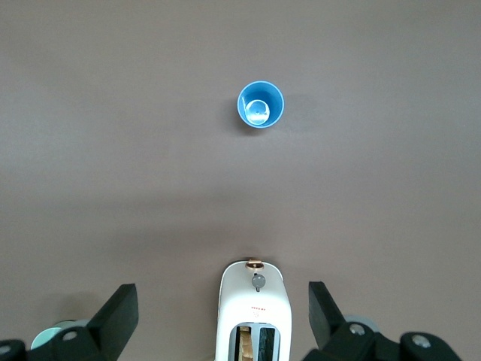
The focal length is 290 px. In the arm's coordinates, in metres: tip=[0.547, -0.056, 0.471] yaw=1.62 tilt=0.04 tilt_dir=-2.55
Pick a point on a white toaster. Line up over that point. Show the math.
White toaster: pixel (255, 312)
Going straight down, the gripper lands at: (239, 191)
Error right in the image ≈ 0.026 m
Error up in the image ≈ -0.190 m
Image right, in the arm's axes = (cos(yaw), sin(yaw)) = (cos(1.62), sin(1.62)) = (-0.049, 0.999)
Image up, in the arm's axes = (-sin(yaw), cos(yaw)) = (-0.999, -0.049)
Move = error right · image right + error up · image up = 0.026 · (-0.049, 0.999) + (-0.190) · (-0.999, -0.049) = (0.189, 0.035) m
Target = tip + move = (0.547, -0.056) + (0.189, 0.035) = (0.736, -0.021) m
Distance to move = √(0.189² + 0.035²) = 0.192 m
Lined up already (within 0.02 m)? 0.192 ≥ 0.02, so no
